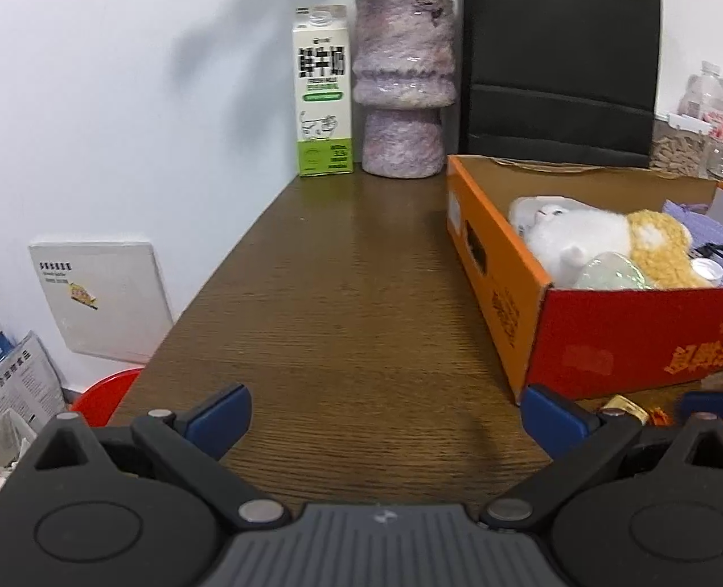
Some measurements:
### Can you tell me which is farther away, the bare table at pixel (345, 311) or the spot at (48, 127)? Reply in plain English.
Given the bare table at pixel (345, 311) and the spot at (48, 127), the farther one from the lens is the spot at (48, 127).

### Can you tell me which is farther away, the spot at (226, 9) or the spot at (97, 298)? Reply in plain English.
Given the spot at (226, 9) and the spot at (97, 298), the farther one from the lens is the spot at (97, 298).

### Can you tell me which is farther away, the spot at (150, 406) or the spot at (591, 503)? Reply in plain English.
Given the spot at (150, 406) and the spot at (591, 503), the farther one from the lens is the spot at (150, 406).

### Can you tell me which is farther away, the spot at (143, 464) or the spot at (698, 340)? Reply in plain English.
Given the spot at (143, 464) and the spot at (698, 340), the farther one from the lens is the spot at (698, 340).

### Give the 3D distance separating the bare table at pixel (345, 311) and the spot at (48, 127). [inches] No need to be exact. Reply in plain English.
The distance from the bare table at pixel (345, 311) to the spot at (48, 127) is 33 inches.

### What is the distance between the spot at (97, 298) and the spot at (143, 464), measured point to point? [inches] No need to be exact. Reply in plain English.
Straight-line distance, the spot at (97, 298) to the spot at (143, 464): 39 inches.

### Please give distance of the spot at (150, 406) from the spot at (226, 9). [inches] No need to be exact. Reply in plain English.
The vector from the spot at (150, 406) to the spot at (226, 9) has a length of 24 inches.

